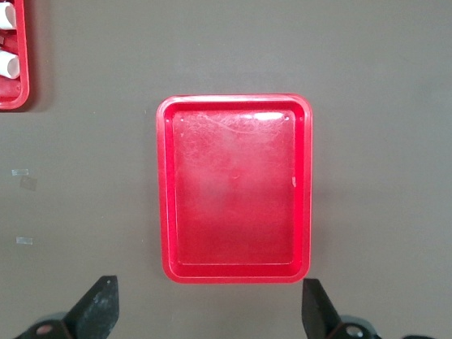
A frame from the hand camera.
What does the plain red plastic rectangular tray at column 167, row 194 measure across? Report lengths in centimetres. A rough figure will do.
27 centimetres
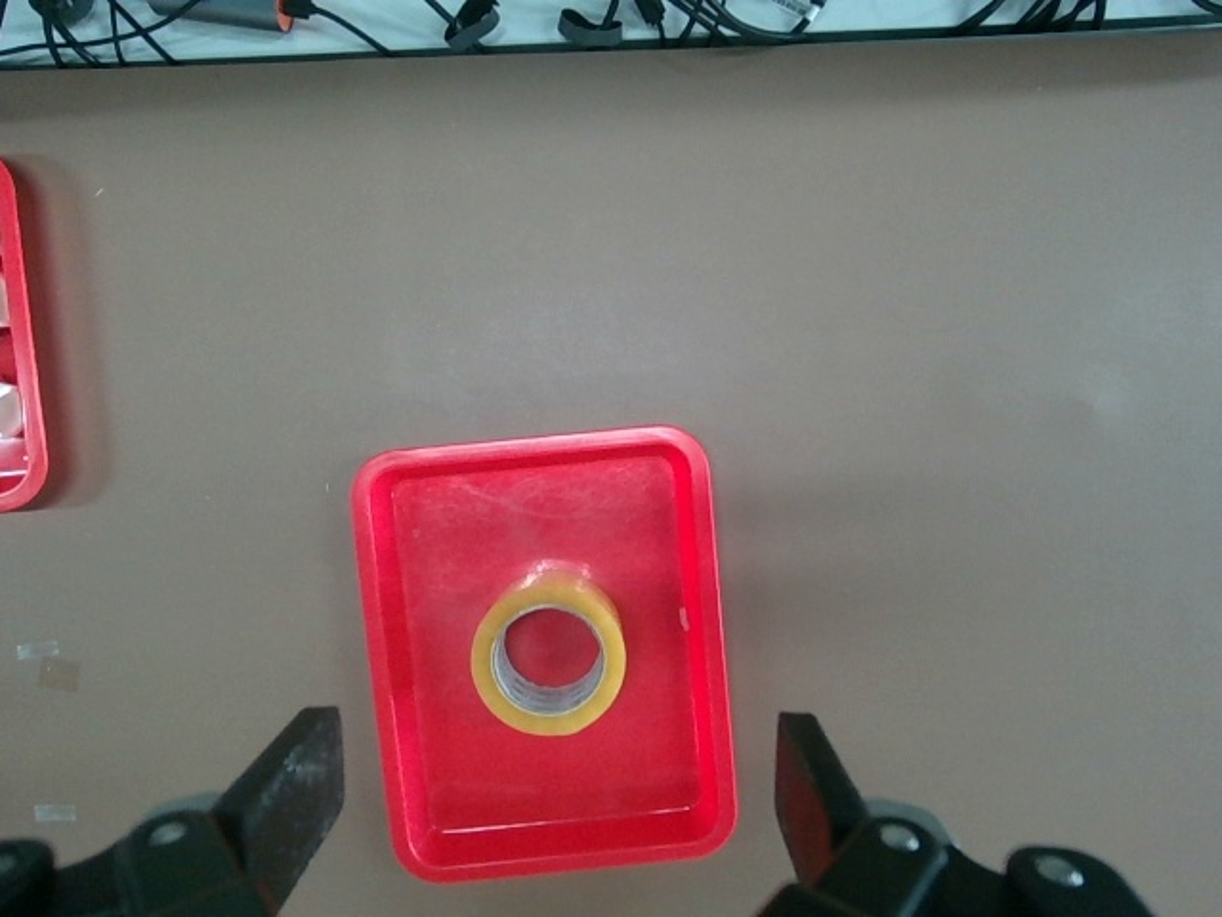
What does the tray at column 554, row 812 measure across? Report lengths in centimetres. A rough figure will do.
27 centimetres
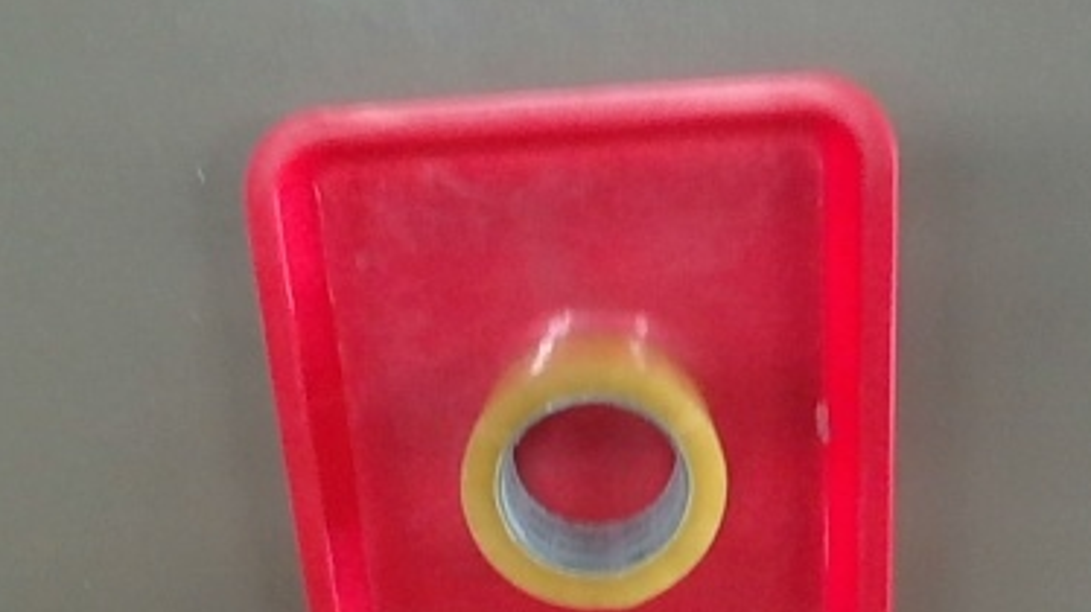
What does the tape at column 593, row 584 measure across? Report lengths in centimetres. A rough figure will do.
11 centimetres
